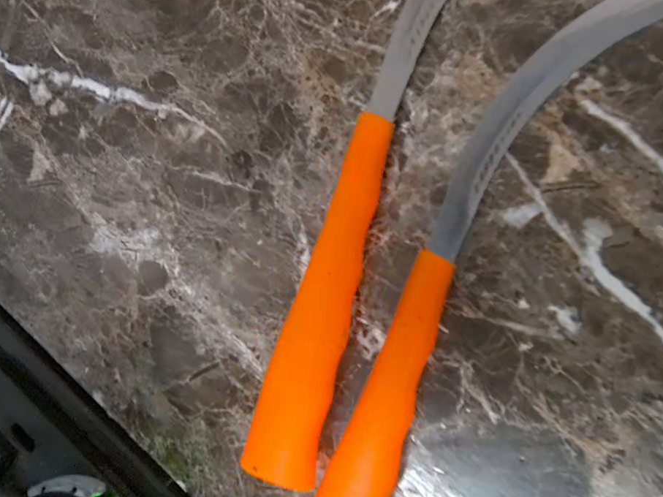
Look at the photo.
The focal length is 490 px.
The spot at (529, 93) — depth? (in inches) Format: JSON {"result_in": 8}
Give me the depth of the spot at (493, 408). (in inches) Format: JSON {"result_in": 7}
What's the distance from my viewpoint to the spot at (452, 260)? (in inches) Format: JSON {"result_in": 8}
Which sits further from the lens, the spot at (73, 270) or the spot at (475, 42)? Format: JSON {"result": "spot at (73, 270)"}
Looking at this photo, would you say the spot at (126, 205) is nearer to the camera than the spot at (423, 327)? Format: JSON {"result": false}
